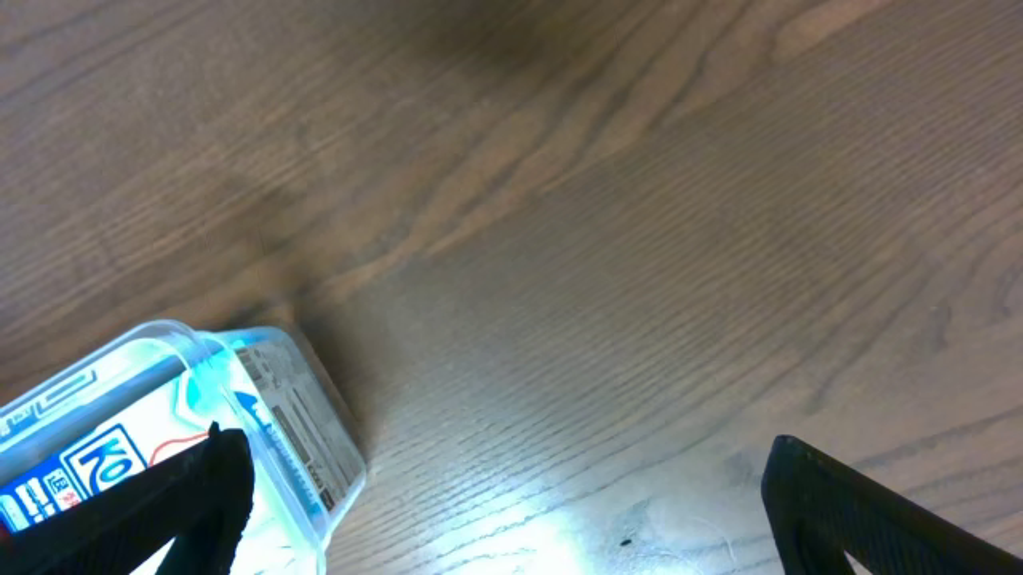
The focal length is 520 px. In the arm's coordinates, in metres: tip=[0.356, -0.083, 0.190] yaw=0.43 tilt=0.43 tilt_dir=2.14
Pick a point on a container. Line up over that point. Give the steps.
Container: pixel (130, 406)
Spot straight below the gripper: (531, 347)
Gap right in the picture ≈ -0.218 m
Gap up in the picture ≈ -0.032 m
Picture right, in the arm's axes = (cos(yaw), sin(yaw)) = (cos(0.43), sin(0.43)) = (0.909, 0.417)
Picture up, in the arm's axes = (-sin(yaw), cos(yaw)) = (-0.417, 0.909)
Move = gap right × picture right + gap up × picture up = -0.218 × (0.909, 0.417) + (-0.032) × (-0.417, 0.909) = (-0.185, -0.120) m
Target = tip + move = (0.356, -0.083) + (-0.185, -0.120) = (0.171, -0.203) m
Distance to move = √((-0.185)² + (-0.120)²) = 0.221 m
Lined up already (within 0.02 m)? 0.221 ≥ 0.02, so no
